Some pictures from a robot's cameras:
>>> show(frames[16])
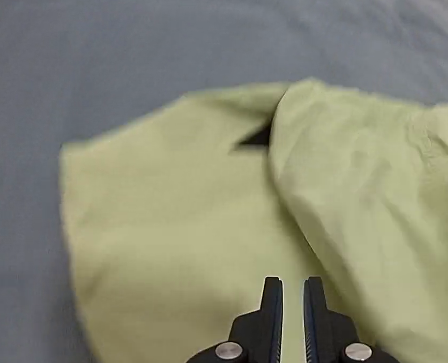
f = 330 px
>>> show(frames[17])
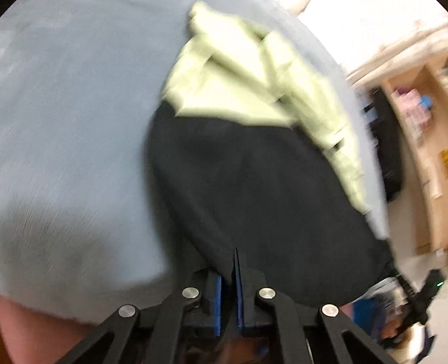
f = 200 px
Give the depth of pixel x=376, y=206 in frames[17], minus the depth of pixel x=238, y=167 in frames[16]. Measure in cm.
29.0cm.
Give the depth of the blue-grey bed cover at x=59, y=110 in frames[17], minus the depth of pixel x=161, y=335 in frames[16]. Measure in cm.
-7.7cm.
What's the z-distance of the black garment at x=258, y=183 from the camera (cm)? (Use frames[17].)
20.6cm.
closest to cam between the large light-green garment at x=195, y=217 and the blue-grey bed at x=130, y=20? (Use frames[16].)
The large light-green garment.
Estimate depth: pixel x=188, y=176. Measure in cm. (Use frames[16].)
25.1cm.
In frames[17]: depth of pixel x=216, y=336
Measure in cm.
6.0cm.
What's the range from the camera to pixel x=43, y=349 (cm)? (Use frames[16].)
18.3cm.
